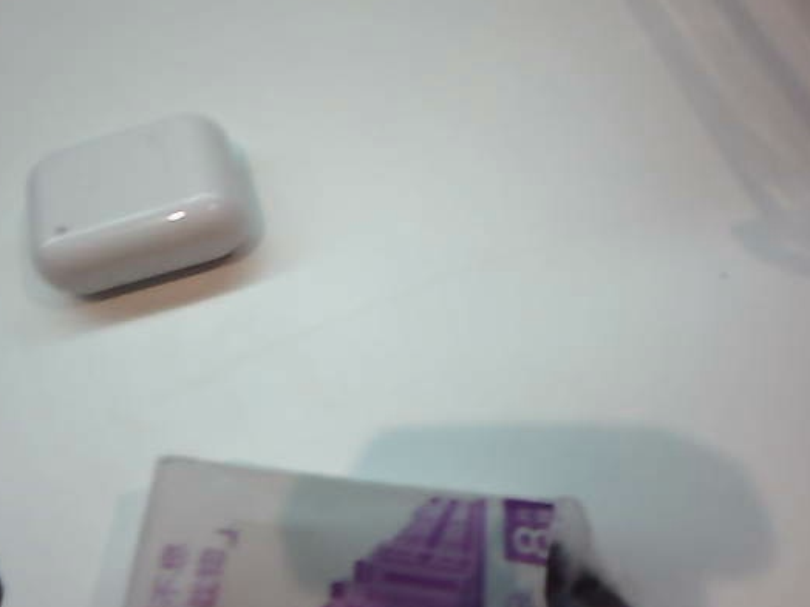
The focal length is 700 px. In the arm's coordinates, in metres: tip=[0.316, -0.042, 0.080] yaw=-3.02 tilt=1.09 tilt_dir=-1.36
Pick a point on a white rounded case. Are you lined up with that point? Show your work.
White rounded case: pixel (142, 201)
Going straight down, the gripper lands at: (296, 594)
Gap right in the image ≈ -0.046 m
Gap up in the image ≈ 0.093 m
Image right, in the arm's axes = (cos(yaw), sin(yaw)) = (cos(-3.02), sin(-3.02)) = (-0.993, -0.121)
Image up, in the arm's axes = (-sin(yaw), cos(yaw)) = (0.121, -0.993)
Move = gap right · image right + gap up · image up = -0.046 · (-0.993, -0.121) + 0.093 · (0.121, -0.993) = (0.057, -0.087) m
New position = tip + move = (0.316, -0.042) + (0.057, -0.087) = (0.373, -0.129) m
Length of the move = √(0.057² + (-0.087)²) = 0.104 m
Lined up (within 0.02 m)? 0.104 ≥ 0.02, so no
